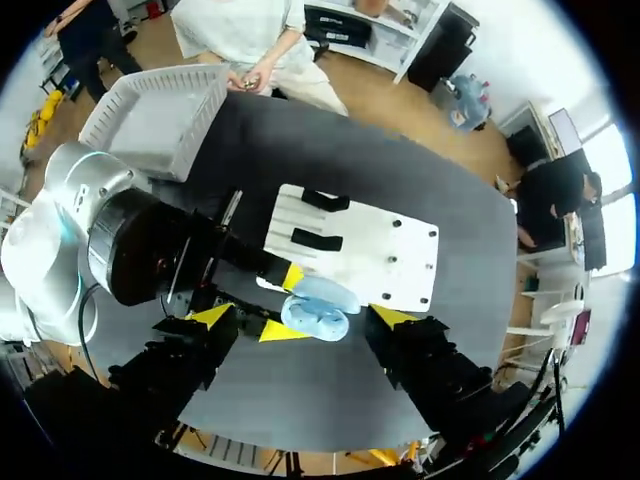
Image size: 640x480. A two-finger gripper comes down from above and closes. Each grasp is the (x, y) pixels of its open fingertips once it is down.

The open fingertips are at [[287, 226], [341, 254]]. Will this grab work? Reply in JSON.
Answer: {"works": true}

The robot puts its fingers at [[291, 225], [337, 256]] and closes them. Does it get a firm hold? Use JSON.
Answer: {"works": true}

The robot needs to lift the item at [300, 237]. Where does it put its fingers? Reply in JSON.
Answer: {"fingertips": [[283, 236], [344, 246]]}

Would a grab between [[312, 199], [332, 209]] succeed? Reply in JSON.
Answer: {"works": false, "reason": "too_narrow"}

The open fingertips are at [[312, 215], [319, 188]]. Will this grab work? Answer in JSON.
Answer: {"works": true}

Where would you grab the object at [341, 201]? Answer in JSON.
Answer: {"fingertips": [[319, 216], [325, 191]]}

